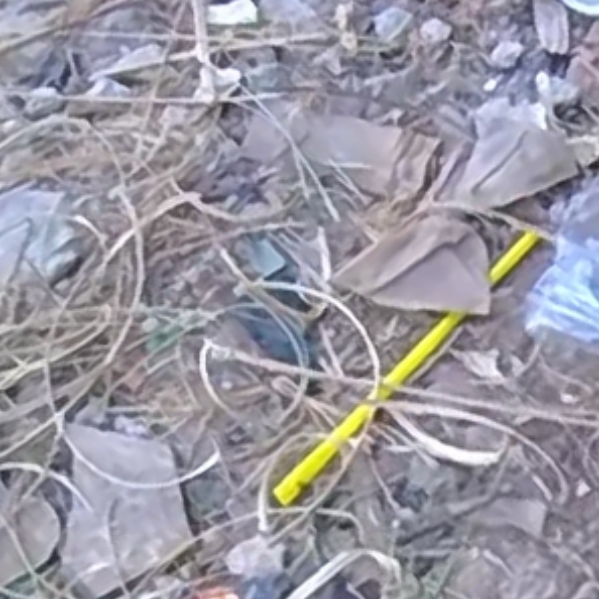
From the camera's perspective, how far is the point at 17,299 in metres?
0.562

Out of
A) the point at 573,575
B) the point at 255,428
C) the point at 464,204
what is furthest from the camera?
the point at 464,204

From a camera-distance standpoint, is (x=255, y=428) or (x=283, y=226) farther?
(x=283, y=226)

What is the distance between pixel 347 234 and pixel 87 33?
23.7 centimetres

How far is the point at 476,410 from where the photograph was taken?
0.508 m

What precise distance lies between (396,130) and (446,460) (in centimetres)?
21.2

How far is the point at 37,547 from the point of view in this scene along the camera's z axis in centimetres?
47.4

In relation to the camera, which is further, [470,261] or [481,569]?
[470,261]

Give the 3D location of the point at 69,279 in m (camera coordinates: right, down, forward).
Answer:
(-0.116, -0.010, 0.572)

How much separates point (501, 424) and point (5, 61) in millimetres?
386

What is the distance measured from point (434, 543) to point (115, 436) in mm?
145

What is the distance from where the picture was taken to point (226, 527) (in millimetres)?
478

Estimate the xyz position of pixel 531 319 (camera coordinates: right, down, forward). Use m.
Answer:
(0.107, 0.009, 0.530)

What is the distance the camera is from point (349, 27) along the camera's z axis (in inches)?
27.11

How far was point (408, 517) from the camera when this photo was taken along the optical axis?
1.563ft

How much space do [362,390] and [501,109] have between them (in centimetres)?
20.9

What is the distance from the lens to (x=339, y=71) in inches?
26.41

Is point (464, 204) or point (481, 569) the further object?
point (464, 204)

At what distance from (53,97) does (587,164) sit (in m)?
0.312

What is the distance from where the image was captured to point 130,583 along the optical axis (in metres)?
0.461

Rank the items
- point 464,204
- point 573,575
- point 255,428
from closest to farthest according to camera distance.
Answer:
point 573,575 → point 255,428 → point 464,204

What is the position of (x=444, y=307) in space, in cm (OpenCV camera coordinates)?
(6.8, 0.4, 54.1)

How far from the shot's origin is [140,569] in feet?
1.520
